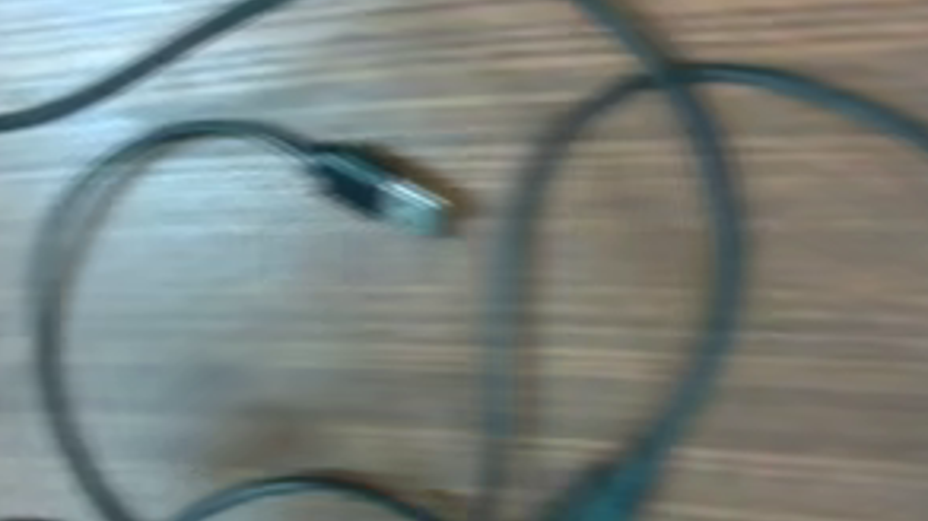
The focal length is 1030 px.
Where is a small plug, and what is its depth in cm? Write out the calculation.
Location: (370, 182)
Edge pixels: (309, 158), (454, 216)
Size in the image = √((454 − 309)² + (216 − 158)²) = 156 px
True size ≈ 3.6 cm
Distance = focal length × true size ÷ size in the image = 1030 × 3.6 ÷ 156 = 23.8 cm
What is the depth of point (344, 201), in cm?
23.7
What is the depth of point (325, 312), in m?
0.244
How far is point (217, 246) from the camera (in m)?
0.253
